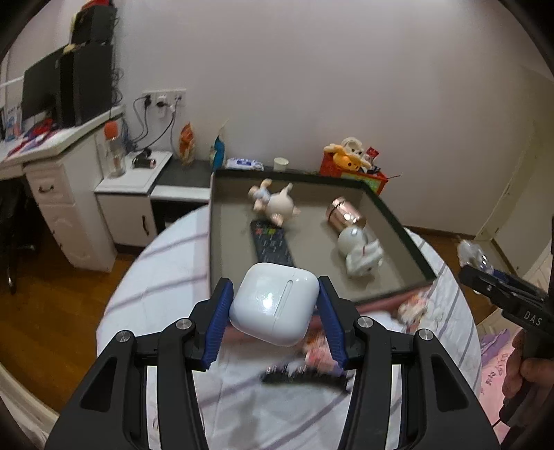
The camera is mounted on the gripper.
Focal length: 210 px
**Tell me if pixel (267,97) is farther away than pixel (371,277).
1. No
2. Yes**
2.

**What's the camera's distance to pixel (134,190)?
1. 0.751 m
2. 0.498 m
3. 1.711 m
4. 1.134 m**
1.

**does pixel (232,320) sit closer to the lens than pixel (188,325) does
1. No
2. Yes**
1.

